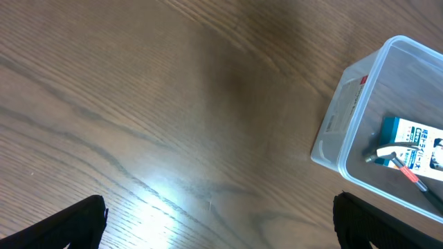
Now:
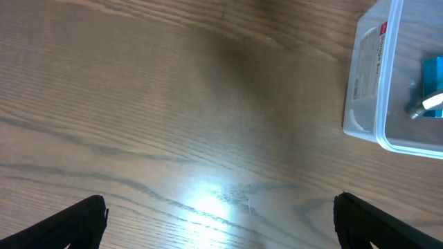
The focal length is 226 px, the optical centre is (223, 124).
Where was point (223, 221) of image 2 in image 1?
[182, 212]
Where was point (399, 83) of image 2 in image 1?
[363, 130]
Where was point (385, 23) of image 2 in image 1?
[366, 76]
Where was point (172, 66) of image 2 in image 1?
[177, 55]
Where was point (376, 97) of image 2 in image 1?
[345, 132]
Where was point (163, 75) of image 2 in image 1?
[166, 60]
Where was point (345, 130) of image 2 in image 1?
[311, 156]
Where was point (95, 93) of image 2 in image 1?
[94, 55]
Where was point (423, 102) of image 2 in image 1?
[377, 150]
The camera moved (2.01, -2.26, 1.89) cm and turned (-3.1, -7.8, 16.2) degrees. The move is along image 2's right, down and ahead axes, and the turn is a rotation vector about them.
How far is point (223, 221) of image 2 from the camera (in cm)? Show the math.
Match in image 1: (182, 212)
Lens distortion: small
Corrected for the turn = (182, 212) rotated by (3.1, 7.8, -16.2) degrees = (237, 201)
Parallax in y = 201 - 221 = -20 px
Pixels from centre = 201 - 124 = 77 px
Depth = (focal length · move down - pixels from centre · move ahead) / parallax = (226 · (-2.26) - 77 · 1.89) / (-20) = (-510.76 - 145.53) / (-20) = -656.29 / (-20) = 32.8 cm
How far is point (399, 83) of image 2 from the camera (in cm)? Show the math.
Match in image 1: (363, 130)
Lens distortion: small
Corrected for the turn = (363, 130) rotated by (3.1, 7.8, -16.2) degrees = (404, 70)
Parallax in y = 70 - 83 = -13 px
Pixels from centre = 70 - 124 = -54 px
Depth = (focal length · move down - pixels from centre · move ahead) / parallax = (226 · (-2.26) - (-54) · 1.89) / (-13) = (-510.76 - (-102.06)) / (-13) = -408.7 / (-13) = 31.4 cm
